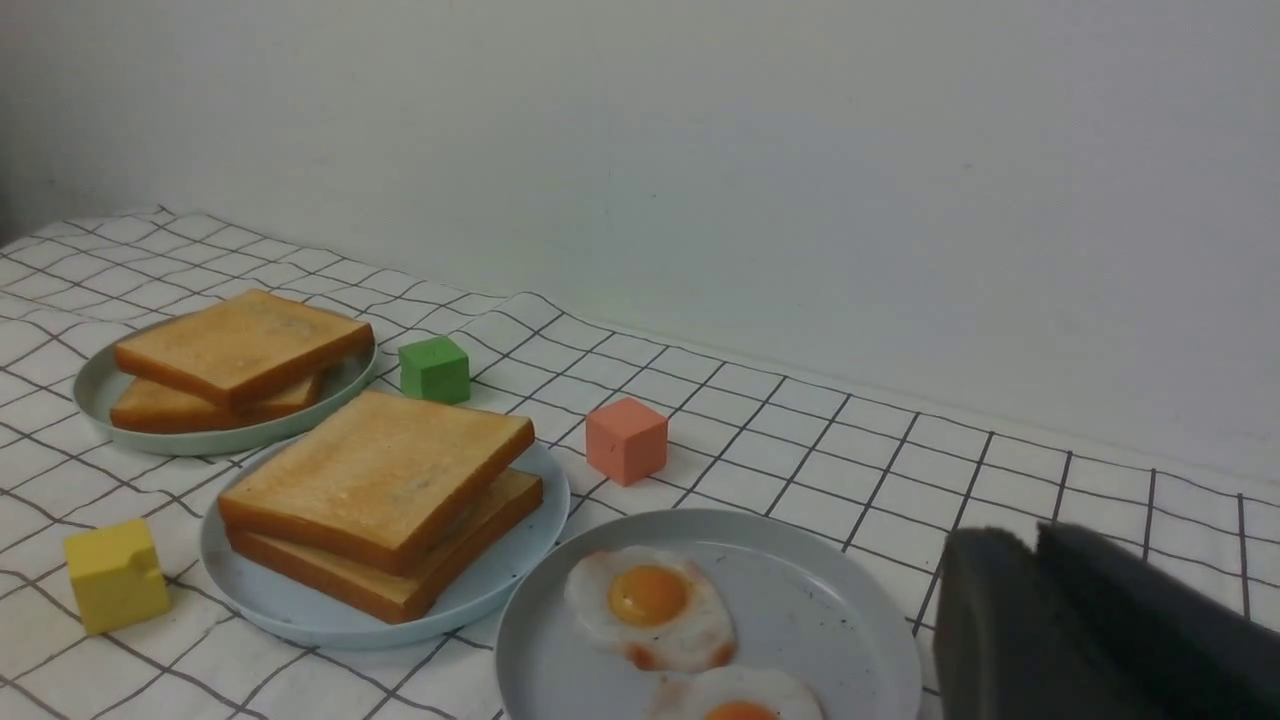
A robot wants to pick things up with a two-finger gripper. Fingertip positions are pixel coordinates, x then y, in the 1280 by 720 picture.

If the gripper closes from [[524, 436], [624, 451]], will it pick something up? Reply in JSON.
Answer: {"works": false, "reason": "finger_hits_object"}

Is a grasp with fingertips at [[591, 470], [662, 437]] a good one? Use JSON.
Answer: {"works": true}

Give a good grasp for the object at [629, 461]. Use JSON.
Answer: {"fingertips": [[571, 450], [672, 470]]}

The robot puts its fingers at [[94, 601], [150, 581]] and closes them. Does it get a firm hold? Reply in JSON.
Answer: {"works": false, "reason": "too_narrow"}

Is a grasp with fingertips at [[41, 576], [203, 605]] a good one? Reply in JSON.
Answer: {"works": true}

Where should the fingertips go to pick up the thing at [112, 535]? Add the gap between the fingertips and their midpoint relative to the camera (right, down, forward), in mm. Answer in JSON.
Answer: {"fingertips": [[55, 611], [187, 567]], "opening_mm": 57, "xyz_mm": [-256, 102, 435]}

